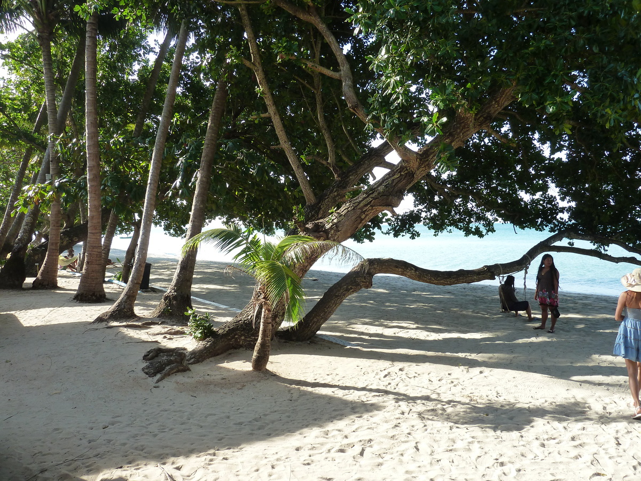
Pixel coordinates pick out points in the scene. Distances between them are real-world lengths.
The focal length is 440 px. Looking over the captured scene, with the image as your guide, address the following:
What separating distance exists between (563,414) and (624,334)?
1.11m

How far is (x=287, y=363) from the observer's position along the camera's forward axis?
22.4 ft

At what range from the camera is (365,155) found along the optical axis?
8289 millimetres

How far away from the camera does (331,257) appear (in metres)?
5.72

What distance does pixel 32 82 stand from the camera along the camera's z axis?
51.8 feet

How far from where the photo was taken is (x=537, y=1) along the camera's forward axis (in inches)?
231

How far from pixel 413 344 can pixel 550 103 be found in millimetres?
4948

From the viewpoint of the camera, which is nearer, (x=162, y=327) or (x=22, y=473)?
(x=22, y=473)

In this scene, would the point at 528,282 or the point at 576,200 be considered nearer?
the point at 576,200

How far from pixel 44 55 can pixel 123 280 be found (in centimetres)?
674

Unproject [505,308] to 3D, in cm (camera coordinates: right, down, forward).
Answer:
(476, 175, 1129)

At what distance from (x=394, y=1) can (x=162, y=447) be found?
218 inches

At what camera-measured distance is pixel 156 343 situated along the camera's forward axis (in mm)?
7348

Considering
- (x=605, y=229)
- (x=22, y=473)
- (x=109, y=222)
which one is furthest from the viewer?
(x=109, y=222)

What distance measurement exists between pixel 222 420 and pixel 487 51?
5.66m

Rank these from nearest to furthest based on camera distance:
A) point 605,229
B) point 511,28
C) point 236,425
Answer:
point 236,425
point 511,28
point 605,229

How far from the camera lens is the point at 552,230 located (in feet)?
36.1

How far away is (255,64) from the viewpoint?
7.89 metres

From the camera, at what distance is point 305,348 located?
7.82 metres

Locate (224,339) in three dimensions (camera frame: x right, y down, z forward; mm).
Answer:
(-1573, 1617, 7203)

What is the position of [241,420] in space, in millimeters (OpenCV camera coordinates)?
(-853, 1946, 4754)

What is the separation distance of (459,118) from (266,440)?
532 centimetres
